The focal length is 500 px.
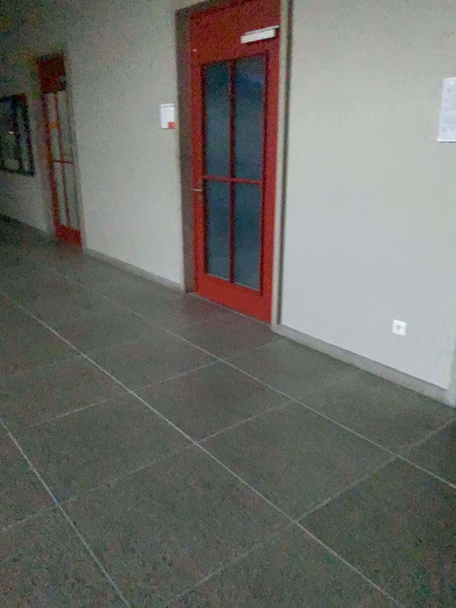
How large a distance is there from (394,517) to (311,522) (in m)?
0.33

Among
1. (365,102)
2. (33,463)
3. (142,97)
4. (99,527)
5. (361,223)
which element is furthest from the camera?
(142,97)

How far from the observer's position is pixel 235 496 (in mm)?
2109

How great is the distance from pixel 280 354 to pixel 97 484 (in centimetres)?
165

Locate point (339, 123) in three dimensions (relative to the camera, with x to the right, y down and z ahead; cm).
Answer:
(69, -107, 309)

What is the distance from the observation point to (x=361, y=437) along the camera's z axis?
2.52 metres

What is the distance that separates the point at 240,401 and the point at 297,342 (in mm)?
956

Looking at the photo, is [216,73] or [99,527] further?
[216,73]

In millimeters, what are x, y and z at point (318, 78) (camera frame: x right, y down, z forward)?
(570, -1369, 3150)

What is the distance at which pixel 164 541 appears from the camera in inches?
73.9

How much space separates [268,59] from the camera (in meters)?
3.53

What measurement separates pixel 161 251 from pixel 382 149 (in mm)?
2601

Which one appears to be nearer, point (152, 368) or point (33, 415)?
point (33, 415)

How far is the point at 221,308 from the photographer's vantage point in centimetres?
440

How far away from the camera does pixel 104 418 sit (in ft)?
8.85

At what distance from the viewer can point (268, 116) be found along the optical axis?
360 centimetres

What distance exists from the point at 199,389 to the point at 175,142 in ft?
8.14

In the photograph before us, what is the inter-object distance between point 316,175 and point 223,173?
3.57 feet

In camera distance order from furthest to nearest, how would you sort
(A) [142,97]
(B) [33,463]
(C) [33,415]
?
(A) [142,97] > (C) [33,415] > (B) [33,463]

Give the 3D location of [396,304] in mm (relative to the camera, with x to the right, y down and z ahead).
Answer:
(1017, 40, 3021)

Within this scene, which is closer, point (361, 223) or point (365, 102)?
point (365, 102)

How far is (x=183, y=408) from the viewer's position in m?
2.79

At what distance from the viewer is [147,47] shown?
4.58m
